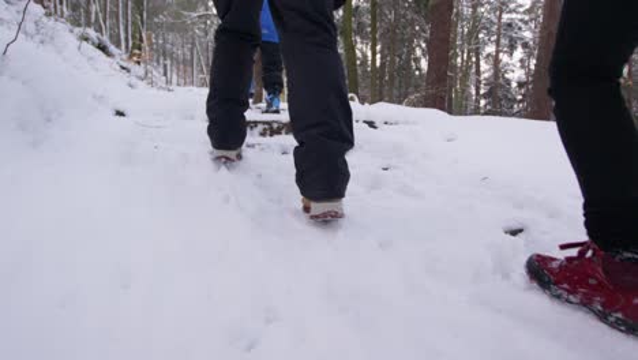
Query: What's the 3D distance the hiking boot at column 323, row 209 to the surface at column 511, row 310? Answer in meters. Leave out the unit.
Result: 0.49
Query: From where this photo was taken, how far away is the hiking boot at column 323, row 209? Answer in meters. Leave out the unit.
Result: 1.30
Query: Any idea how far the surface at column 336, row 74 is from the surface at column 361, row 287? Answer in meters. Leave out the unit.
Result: 0.53
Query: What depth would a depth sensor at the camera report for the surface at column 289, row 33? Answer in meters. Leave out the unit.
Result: 1.31
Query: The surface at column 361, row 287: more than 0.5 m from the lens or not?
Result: Yes.
